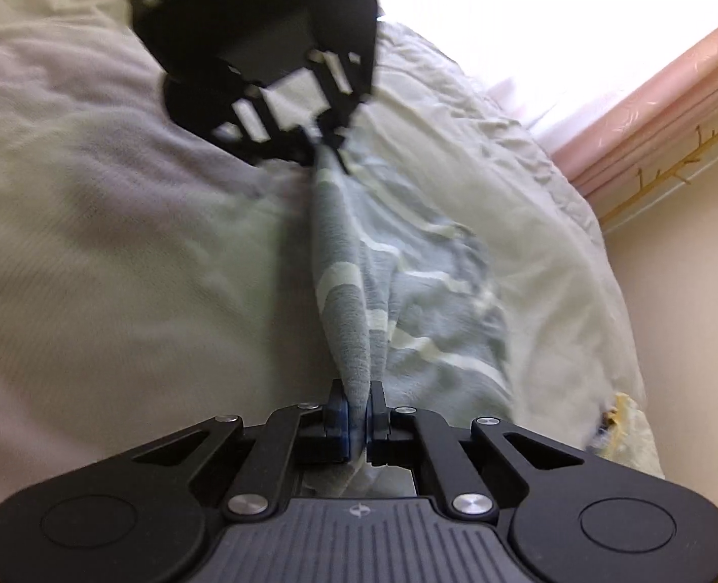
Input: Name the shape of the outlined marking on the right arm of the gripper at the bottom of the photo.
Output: round, roughly an oval
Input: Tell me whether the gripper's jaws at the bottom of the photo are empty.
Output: no, they're holding cloth
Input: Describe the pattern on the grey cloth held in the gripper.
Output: white stripes
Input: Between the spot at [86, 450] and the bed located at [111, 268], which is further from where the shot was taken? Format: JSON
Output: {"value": "bed located at [111, 268]"}
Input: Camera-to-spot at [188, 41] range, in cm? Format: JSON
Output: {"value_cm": 13}
